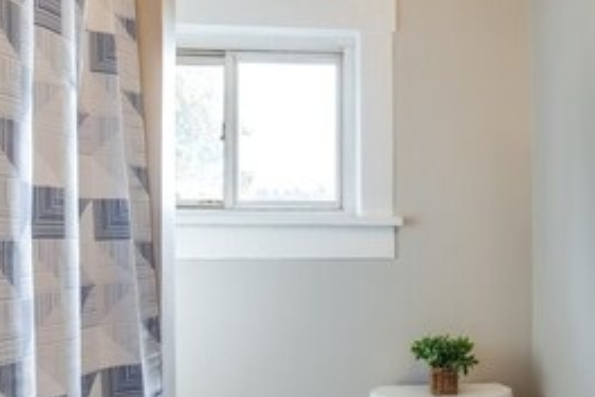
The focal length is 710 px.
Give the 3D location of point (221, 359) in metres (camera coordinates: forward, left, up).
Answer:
(2.33, 0.22, -0.51)

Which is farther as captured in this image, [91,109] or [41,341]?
[91,109]

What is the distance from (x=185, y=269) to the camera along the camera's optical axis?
2353mm

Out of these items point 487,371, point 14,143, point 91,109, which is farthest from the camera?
point 487,371

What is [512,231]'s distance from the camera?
7.41 feet

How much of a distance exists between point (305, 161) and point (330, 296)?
478 millimetres

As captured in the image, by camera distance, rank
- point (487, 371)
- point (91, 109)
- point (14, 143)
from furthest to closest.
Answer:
point (487, 371)
point (91, 109)
point (14, 143)

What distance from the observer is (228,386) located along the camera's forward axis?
232cm

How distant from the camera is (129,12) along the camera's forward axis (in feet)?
4.84

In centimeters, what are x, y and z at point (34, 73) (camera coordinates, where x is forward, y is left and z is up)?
(107, 34, 17)

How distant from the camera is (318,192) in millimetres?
2453

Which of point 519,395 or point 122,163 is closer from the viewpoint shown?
point 122,163

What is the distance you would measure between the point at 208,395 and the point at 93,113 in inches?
50.8

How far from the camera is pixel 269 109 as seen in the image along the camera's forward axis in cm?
250

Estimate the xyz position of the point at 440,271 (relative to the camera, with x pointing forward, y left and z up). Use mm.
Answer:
(2271, -471, -240)

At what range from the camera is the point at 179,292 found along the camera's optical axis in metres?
2.35

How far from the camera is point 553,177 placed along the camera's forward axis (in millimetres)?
2007

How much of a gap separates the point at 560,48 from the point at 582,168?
0.40 meters

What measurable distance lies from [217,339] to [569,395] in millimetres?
1106

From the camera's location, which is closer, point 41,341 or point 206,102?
point 41,341

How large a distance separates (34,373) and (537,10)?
5.92 ft

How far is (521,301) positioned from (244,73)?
1.21 metres

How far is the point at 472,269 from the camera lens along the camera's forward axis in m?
2.27
